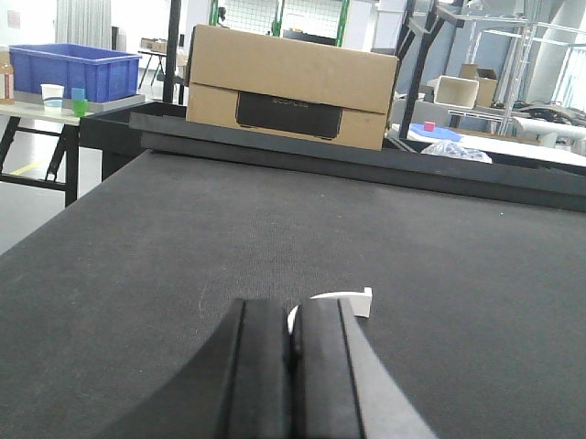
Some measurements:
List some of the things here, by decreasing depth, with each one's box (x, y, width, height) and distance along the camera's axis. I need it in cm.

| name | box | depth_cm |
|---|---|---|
| blue plastic crate | [10, 44, 131, 58] | 165.4 |
| white paper cup | [41, 84, 23, 28] | 150.8 |
| green cup | [72, 100, 16, 17] | 148.6 |
| brown cardboard box | [187, 25, 210, 124] | 103.4 |
| white plastic part | [288, 287, 85, 46] | 49.1 |

